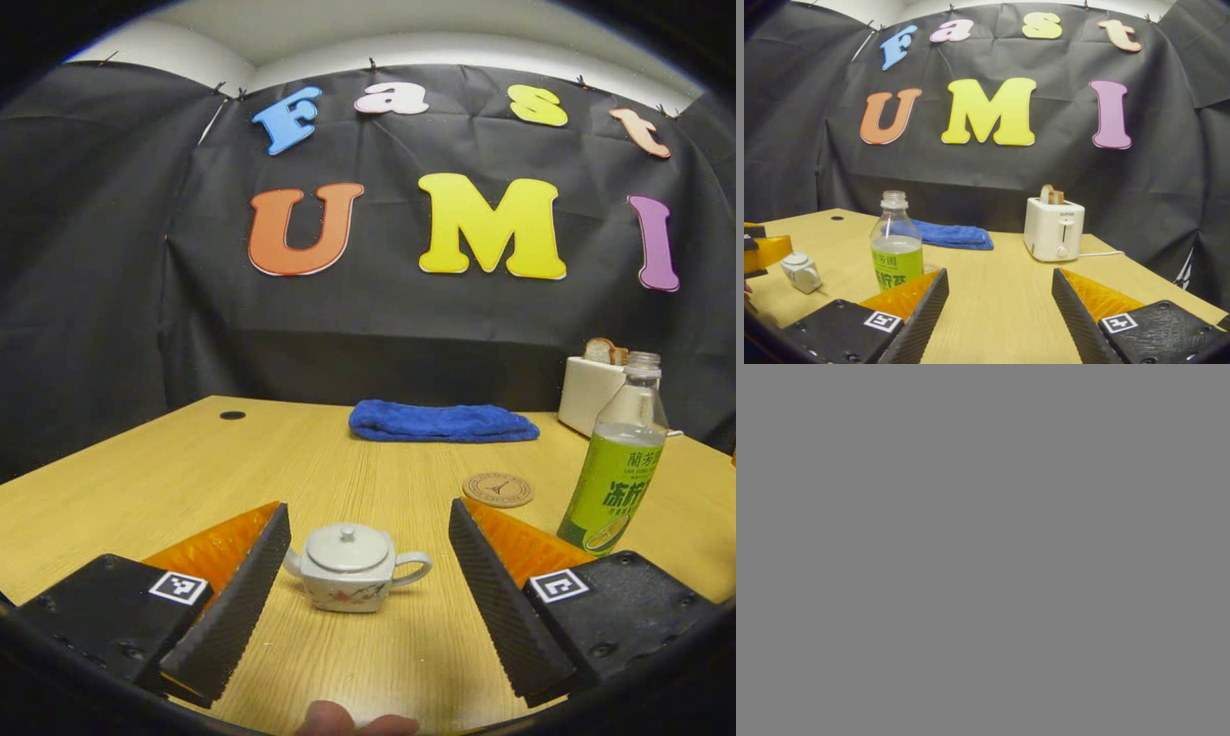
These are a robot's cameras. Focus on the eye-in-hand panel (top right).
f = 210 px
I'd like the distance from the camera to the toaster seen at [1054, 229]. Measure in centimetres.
45.5 centimetres.

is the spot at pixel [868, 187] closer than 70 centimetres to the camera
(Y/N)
N.

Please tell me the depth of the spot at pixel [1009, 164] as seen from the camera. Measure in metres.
0.717 metres.

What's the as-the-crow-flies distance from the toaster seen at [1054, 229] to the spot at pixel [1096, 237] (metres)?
0.328 metres.

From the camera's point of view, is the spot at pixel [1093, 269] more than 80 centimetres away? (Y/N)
N.

